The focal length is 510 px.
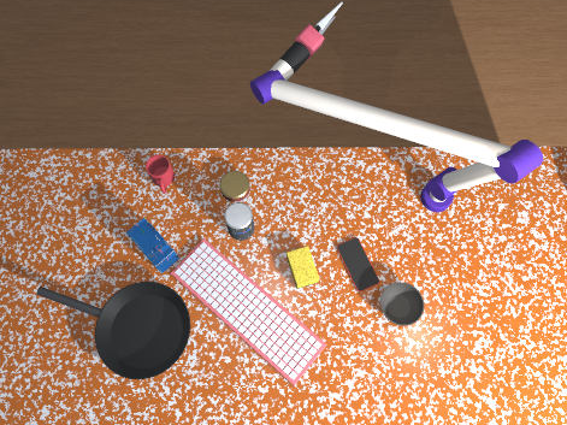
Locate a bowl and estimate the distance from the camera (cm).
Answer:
(402, 304), 135.8 cm

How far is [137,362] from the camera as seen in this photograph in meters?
1.31

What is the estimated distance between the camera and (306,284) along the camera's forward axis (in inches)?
53.47

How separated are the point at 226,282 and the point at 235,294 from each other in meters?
0.04

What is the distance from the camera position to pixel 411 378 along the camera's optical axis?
51.14 inches

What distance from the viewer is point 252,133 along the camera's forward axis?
7.707 ft

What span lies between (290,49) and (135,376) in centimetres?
89.6

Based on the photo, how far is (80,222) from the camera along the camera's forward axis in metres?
1.44

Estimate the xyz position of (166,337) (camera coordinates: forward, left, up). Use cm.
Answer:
(132.7, 30.1, -32.1)

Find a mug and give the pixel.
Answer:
(159,167)

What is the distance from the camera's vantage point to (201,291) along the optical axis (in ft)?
4.44

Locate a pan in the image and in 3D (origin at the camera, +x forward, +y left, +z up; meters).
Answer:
(136,328), at (1.335, 0.381, -0.298)

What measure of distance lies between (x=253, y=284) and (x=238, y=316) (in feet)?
0.29

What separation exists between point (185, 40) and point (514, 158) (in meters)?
1.93

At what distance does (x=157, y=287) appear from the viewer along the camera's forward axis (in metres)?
1.34

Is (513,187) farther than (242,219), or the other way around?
(513,187)

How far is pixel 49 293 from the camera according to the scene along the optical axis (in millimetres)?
1300

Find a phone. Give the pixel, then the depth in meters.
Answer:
[358,264], 1.390 meters

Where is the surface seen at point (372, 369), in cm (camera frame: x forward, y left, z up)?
(130.6, -22.3, -39.2)
